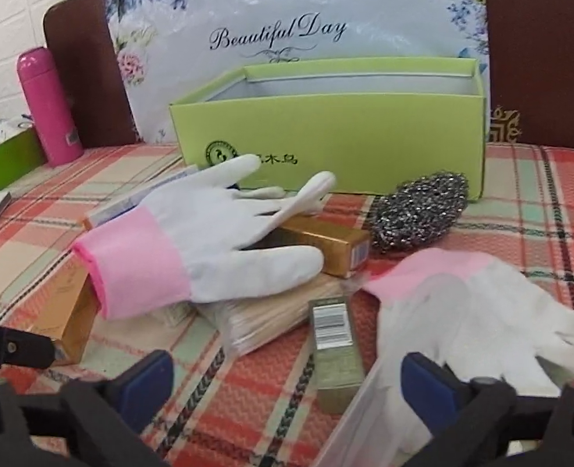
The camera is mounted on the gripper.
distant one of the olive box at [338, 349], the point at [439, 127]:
The point at [439, 127].
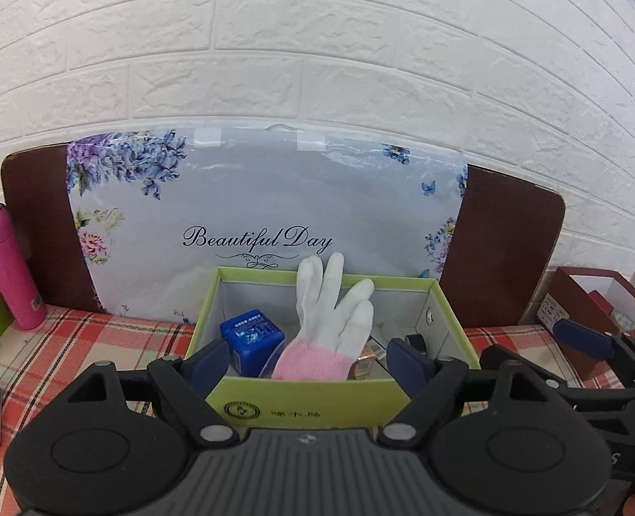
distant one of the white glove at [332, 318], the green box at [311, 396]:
The white glove.
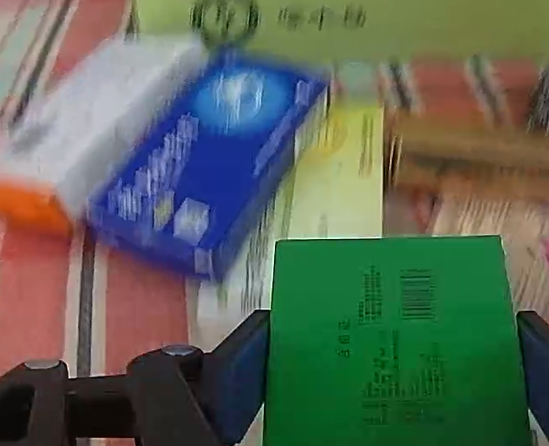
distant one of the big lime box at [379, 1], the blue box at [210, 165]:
The big lime box.
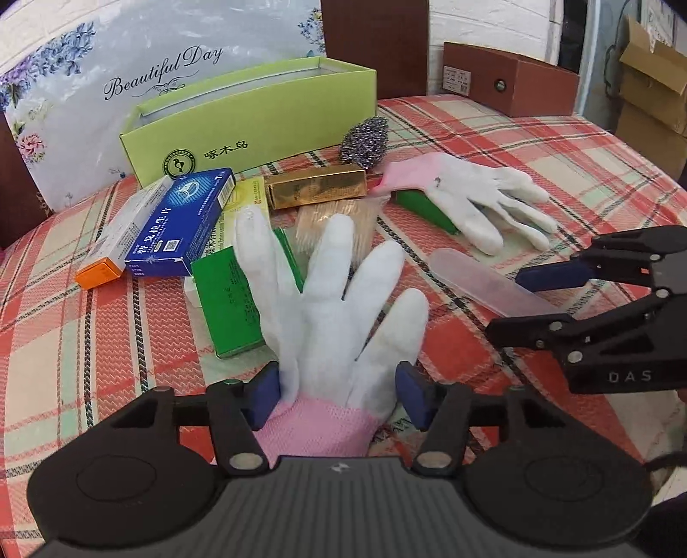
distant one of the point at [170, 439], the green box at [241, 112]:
The green box at [241, 112].
